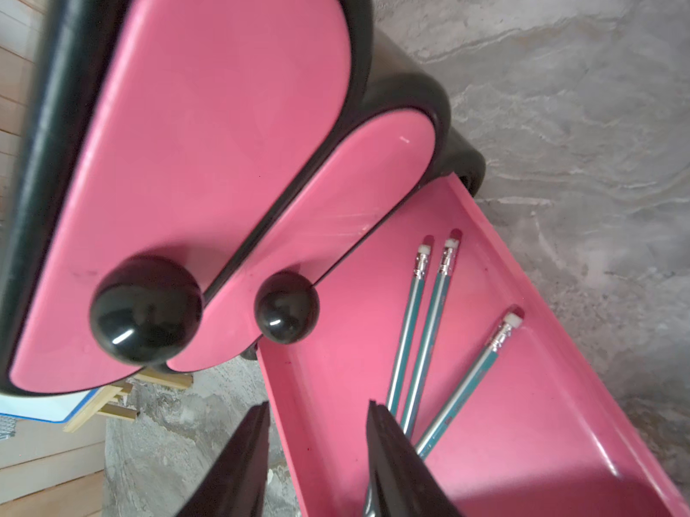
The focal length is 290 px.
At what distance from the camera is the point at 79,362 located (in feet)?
0.367

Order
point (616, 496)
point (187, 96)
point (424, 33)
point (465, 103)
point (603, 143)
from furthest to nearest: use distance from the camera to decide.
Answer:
1. point (424, 33)
2. point (465, 103)
3. point (603, 143)
4. point (616, 496)
5. point (187, 96)

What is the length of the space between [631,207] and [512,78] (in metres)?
0.091

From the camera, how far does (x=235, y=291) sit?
0.422ft

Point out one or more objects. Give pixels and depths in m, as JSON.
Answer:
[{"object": "pencils", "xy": [429, 336], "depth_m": 0.176}, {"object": "open bottom drawer", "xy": [527, 425], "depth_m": 0.149}]

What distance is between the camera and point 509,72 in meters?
0.181

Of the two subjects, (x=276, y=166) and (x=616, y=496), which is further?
(x=616, y=496)

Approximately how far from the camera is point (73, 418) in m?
0.369

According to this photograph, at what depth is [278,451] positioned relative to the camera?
26.2 centimetres

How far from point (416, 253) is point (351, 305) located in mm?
60

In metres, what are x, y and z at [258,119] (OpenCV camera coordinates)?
(-0.022, -0.032, 0.069)

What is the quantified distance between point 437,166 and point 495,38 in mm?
115

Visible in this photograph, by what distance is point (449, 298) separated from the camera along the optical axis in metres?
0.174

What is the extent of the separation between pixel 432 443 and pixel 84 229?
0.188 m

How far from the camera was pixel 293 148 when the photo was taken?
8.2 cm

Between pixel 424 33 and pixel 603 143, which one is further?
pixel 424 33

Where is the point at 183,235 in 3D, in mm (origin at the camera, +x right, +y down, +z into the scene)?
(-52, -7, 88)

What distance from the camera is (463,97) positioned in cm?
19.5
